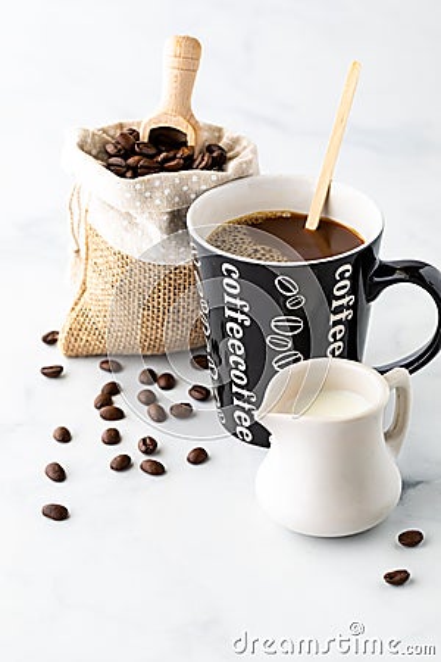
sensor-to-white ceramic creamer pitcher distance (centimeters)	90.7
depth to the burlap sack (centimeters)	102.0
the white ceramic creamer pitcher near 331,446 ↔ the wooden scoop handle near 180,75 distance (centimeters)	22.0
lens-to-wooden scoop handle near 180,75 distance (centimeters)	101.7
the surface at 327,434 observed depth (centimeters)	90.3
depth to the surface at 94,549 (centimeters)	93.1
viewer distance to the surface at 341,336 (centimeters)	96.6
